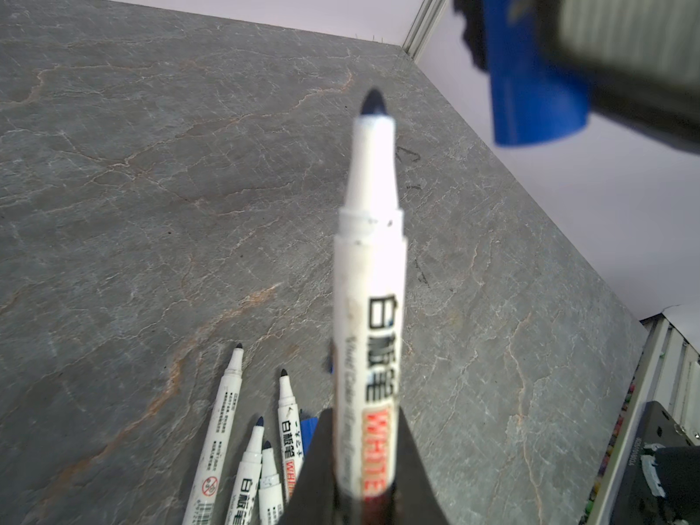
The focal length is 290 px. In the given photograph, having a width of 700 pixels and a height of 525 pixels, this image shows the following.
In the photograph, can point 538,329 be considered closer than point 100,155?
No

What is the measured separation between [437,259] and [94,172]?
34.2 cm

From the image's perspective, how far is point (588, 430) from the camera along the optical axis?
314 mm

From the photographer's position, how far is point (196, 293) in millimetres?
231

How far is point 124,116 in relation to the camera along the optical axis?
285 mm

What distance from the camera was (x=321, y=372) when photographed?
238mm

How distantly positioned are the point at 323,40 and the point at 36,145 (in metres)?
0.448

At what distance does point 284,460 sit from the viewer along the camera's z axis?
19.3 centimetres

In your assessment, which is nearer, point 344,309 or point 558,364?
point 344,309

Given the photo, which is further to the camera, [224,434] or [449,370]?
[449,370]

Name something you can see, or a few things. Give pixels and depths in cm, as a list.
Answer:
- pen (373, 272): 5.0 cm

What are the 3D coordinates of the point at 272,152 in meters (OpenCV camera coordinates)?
(-0.088, -0.117, 0.337)

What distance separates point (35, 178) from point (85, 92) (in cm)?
10.6

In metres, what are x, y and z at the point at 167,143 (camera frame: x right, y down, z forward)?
(-0.177, -0.109, 0.289)

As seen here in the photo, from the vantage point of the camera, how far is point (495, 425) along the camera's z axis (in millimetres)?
274

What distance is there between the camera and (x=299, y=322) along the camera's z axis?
0.823ft

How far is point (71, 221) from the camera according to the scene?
0.223 metres

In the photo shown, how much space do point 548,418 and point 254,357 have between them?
11.69 inches
